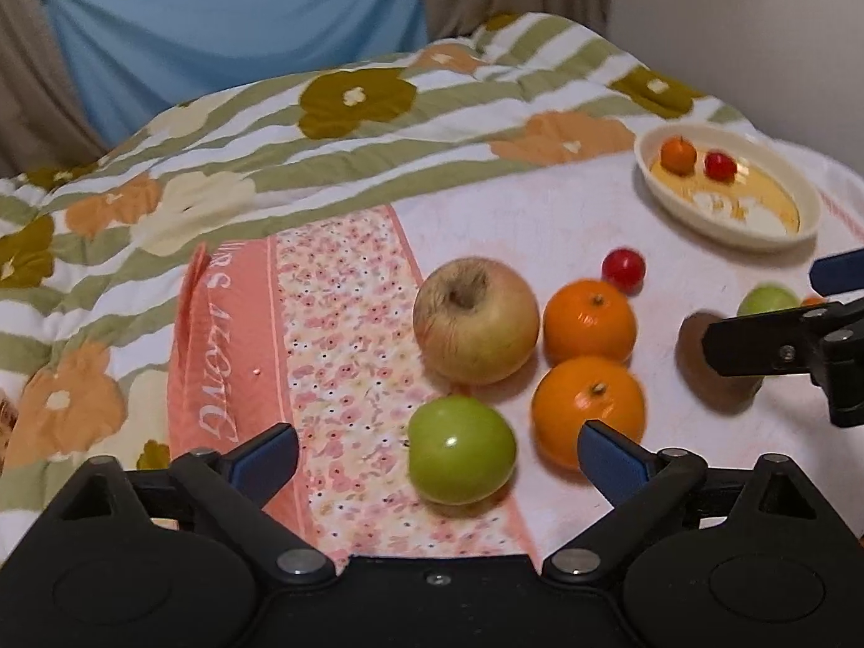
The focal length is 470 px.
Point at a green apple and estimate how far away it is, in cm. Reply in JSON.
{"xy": [463, 448], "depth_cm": 21.1}
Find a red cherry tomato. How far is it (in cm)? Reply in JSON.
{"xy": [622, 267], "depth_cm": 30.9}
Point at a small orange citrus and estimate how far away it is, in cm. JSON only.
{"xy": [584, 388], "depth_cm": 22.0}
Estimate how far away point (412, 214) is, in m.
0.402
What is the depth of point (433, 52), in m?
1.130
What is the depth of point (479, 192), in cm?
41.6
